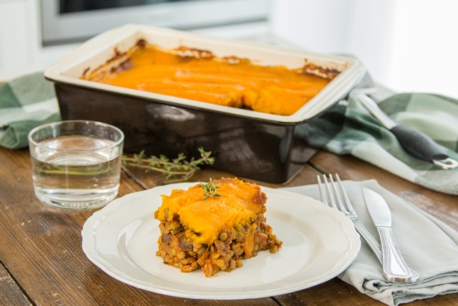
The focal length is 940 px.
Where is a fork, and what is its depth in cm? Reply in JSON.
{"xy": [351, 213], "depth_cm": 88.5}
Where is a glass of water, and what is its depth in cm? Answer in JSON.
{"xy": [76, 163], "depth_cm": 91.1}
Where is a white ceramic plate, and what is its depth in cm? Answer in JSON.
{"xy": [257, 275], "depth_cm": 79.5}
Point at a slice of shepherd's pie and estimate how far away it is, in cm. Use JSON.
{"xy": [213, 226], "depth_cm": 77.2}
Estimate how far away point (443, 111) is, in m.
1.149
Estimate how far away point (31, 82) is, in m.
1.202
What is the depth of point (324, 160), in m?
1.045
